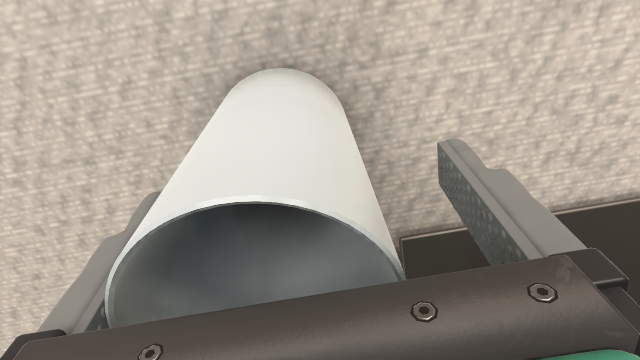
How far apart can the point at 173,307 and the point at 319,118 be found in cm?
7.9

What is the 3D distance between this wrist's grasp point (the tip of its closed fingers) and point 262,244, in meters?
0.037

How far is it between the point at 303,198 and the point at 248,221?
4.44 inches

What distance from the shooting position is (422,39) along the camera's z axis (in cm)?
19.3

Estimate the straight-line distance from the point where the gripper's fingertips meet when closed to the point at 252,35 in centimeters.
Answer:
8.1

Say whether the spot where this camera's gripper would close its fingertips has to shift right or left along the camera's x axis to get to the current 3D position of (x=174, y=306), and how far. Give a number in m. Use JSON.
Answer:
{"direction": "left", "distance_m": 0.041}

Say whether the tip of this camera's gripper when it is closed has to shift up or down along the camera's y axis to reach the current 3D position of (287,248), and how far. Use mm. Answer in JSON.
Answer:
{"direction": "down", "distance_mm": 29}

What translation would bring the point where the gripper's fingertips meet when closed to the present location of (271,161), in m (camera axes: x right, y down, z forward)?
(-0.006, -0.007, -0.068)

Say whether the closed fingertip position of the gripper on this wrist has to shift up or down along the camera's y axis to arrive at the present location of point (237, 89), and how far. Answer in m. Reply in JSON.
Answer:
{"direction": "up", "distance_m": 0.044}

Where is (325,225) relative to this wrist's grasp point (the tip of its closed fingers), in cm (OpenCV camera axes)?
(0.9, 1.9, 1.9)

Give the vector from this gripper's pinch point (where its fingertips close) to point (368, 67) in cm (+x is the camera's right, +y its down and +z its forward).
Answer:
(3.1, -6.0, 3.4)

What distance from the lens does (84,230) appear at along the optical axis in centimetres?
23.9

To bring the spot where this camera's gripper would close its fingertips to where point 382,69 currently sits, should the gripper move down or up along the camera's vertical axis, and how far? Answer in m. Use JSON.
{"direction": "up", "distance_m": 0.059}

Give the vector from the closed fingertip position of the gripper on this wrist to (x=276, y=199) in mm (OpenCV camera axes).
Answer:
(-3, 1, -83)

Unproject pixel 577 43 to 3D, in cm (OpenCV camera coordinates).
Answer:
(13.0, -6.9, 19.7)

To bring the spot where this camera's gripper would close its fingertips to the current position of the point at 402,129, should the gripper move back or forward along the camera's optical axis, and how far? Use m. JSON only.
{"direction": "forward", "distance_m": 0.051}

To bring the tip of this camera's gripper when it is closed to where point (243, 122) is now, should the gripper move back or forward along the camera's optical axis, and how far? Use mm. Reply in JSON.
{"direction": "back", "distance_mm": 41}

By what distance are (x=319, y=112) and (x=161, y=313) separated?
85 mm

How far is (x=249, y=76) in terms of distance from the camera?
0.193 metres

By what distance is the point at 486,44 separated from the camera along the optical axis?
0.641ft
